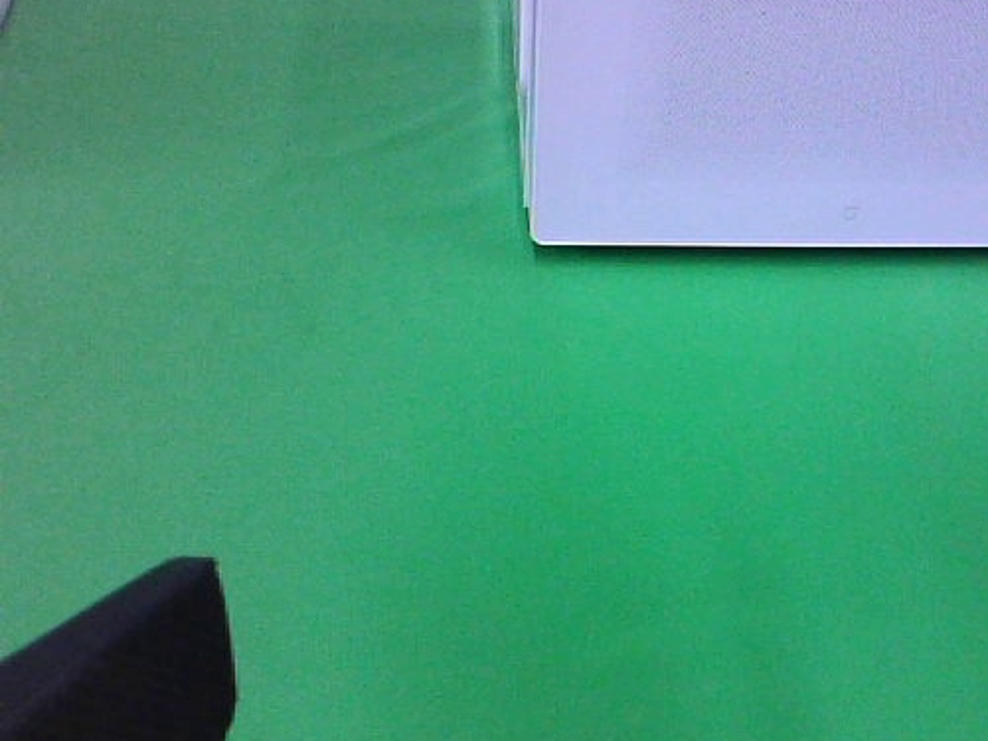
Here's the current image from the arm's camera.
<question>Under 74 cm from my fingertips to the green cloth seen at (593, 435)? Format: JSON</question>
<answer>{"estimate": true}</answer>
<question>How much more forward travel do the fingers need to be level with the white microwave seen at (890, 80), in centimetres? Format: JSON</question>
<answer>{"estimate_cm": 35.6}</answer>
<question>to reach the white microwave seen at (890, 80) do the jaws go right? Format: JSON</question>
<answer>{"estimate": true}</answer>
